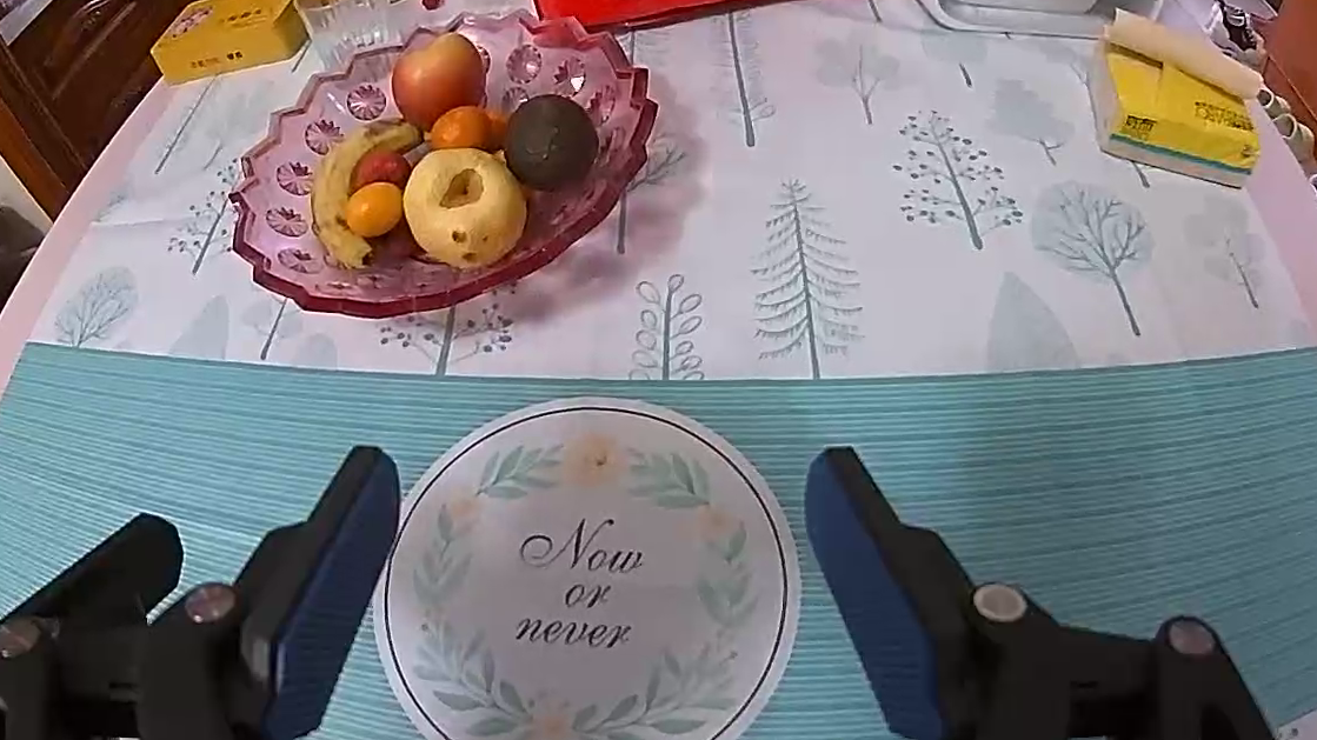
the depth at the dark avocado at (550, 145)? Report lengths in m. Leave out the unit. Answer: 0.408
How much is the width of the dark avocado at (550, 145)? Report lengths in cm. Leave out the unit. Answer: 5.5
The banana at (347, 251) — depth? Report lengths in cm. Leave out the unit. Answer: 41.9
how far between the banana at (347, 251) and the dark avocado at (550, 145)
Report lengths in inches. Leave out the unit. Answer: 5.5
